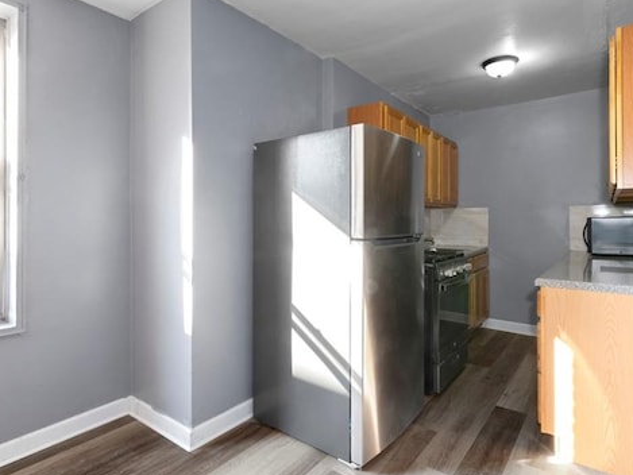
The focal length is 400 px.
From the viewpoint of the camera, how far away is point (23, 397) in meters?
2.01

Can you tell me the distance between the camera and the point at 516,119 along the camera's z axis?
15.1ft

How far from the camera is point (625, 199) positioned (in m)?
3.33

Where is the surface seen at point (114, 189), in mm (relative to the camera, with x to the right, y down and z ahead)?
(-1270, -298, 2420)

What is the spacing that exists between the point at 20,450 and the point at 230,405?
111 cm

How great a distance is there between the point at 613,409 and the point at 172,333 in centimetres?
228

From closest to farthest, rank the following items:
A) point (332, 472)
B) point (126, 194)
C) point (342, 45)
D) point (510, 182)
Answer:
point (332, 472) < point (126, 194) < point (342, 45) < point (510, 182)

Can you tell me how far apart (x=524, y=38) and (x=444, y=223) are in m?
2.43

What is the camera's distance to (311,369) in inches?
85.2

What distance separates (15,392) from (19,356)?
0.18 m

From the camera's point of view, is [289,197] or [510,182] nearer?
[289,197]

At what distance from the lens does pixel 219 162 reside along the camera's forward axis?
2318mm

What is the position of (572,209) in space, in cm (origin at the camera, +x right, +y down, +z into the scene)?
(262, -28, 429)

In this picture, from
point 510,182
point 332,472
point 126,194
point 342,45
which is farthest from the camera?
point 510,182

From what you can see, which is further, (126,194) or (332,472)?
(126,194)

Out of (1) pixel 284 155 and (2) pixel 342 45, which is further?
(2) pixel 342 45

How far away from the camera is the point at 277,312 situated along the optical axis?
234 centimetres

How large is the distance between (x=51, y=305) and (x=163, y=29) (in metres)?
1.71

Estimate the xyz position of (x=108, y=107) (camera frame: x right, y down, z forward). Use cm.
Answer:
(-128, -80, 240)

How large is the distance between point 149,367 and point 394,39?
2.80 metres

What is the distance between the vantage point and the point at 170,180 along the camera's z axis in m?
2.26

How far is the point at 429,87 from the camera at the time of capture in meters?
3.97

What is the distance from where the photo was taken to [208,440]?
221 cm
